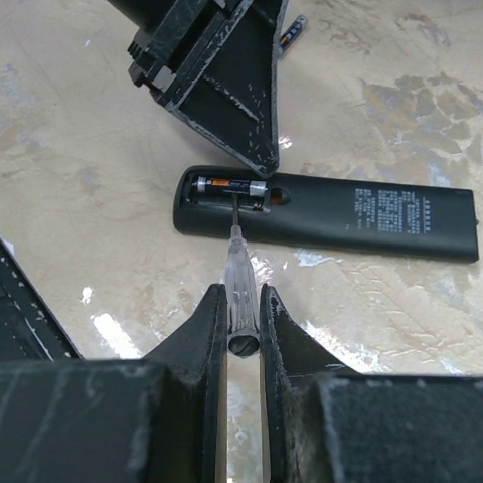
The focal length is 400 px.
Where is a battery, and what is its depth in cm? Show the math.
Pixel: (205, 185)
Endpoints: (196, 184), (266, 189)
Size in the image = √((266 - 196)² + (189 - 184)²) = 70 px
Real size ≈ 4.4 cm
Depth = focal length · real size / size in the image = 400 · 4.4 / 70 = 25.1 cm
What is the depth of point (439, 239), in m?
0.225
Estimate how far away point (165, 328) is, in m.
0.233
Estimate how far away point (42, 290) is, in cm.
24.7
